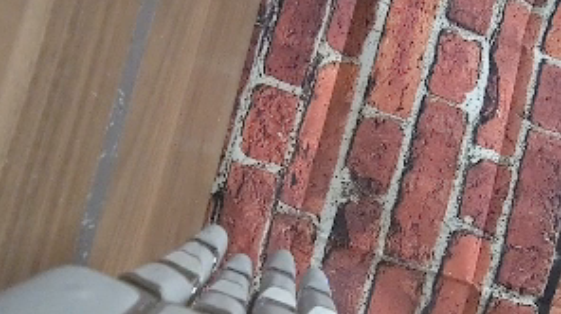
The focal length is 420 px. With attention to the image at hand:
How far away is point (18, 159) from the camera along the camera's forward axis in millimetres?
173

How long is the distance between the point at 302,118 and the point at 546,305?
35.9 cm

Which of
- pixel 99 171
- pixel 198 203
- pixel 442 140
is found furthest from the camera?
pixel 442 140

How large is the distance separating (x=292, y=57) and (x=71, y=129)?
36.6 centimetres

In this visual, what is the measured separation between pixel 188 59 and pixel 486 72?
378 millimetres

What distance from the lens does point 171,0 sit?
0.942 feet

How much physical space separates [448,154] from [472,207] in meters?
0.07

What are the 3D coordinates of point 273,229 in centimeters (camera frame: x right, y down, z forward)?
(-0.7, 8.3, 50.2)

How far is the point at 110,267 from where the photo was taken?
26.9 centimetres

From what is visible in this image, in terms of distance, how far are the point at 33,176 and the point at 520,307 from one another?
49.6 centimetres

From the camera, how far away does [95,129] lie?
0.23m

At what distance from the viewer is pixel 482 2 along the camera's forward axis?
0.55m

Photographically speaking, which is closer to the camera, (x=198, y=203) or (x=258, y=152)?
(x=198, y=203)

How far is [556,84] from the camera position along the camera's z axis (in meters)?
0.53

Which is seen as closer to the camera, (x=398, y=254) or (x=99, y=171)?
(x=99, y=171)

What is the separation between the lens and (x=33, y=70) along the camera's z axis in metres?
0.17

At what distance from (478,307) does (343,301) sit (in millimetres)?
161

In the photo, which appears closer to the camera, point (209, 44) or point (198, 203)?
point (209, 44)

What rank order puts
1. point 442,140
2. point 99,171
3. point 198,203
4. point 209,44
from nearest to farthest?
point 99,171, point 209,44, point 198,203, point 442,140

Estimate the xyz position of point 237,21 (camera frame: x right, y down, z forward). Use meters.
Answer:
(-0.040, -0.121, 0.457)

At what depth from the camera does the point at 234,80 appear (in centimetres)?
49.1

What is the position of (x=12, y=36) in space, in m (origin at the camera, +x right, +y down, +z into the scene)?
(-0.091, -0.036, 0.162)

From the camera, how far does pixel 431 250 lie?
1.579ft
